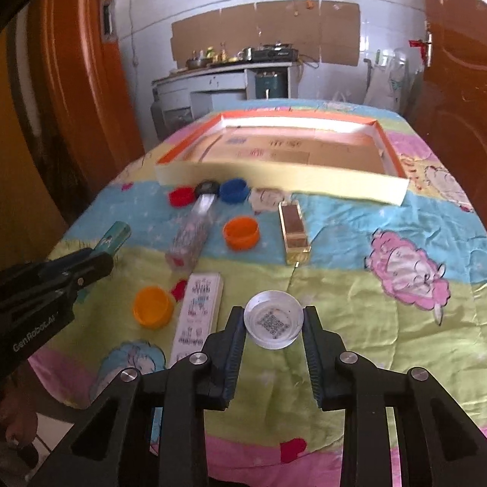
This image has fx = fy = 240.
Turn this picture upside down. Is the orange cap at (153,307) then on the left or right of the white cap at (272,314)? right
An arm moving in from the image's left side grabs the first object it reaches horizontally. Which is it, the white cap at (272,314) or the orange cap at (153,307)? the orange cap
